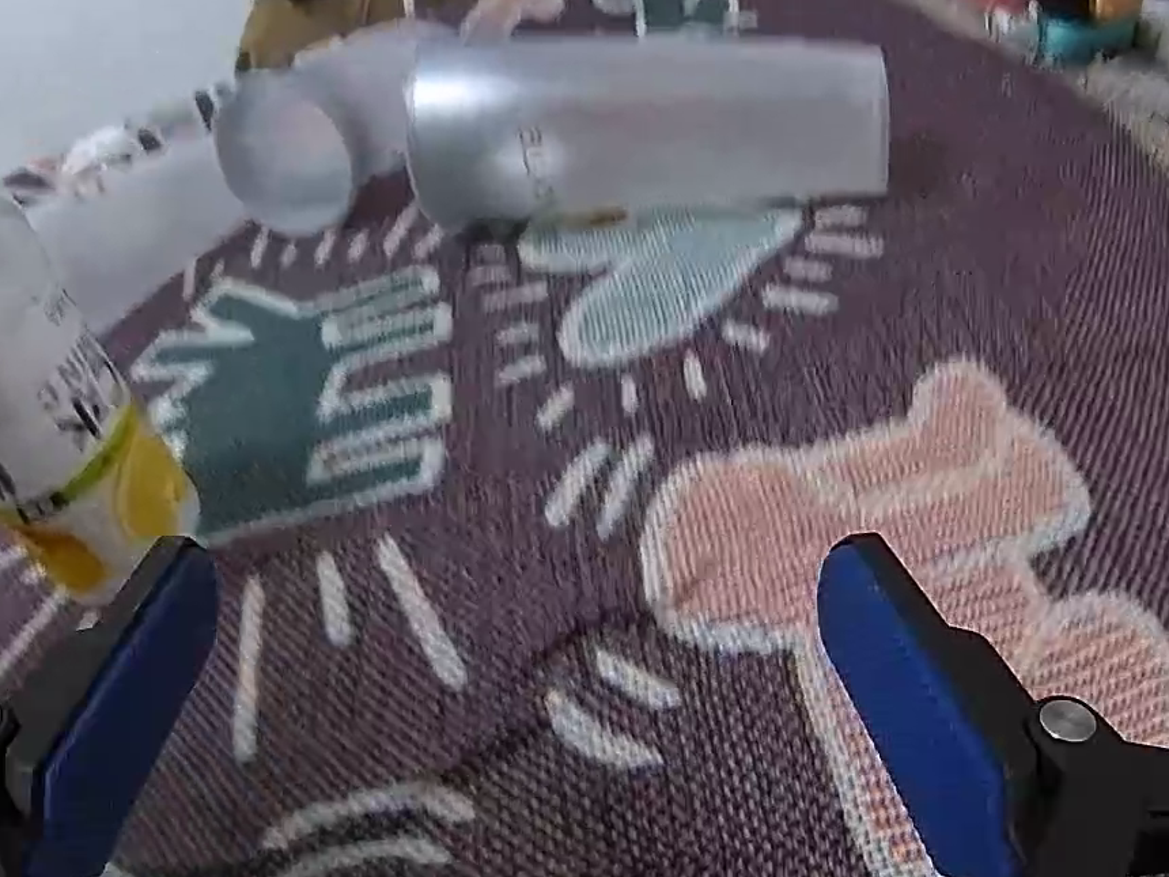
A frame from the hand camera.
I need to know which is nearer the camera, the patterned cloth or the frosted cup at [518, 128].
a) the patterned cloth b) the frosted cup
-> a)
What gripper opening do I need for the frosted cup at [518, 128]?
a) 0.07 m b) 0.04 m
-> a)
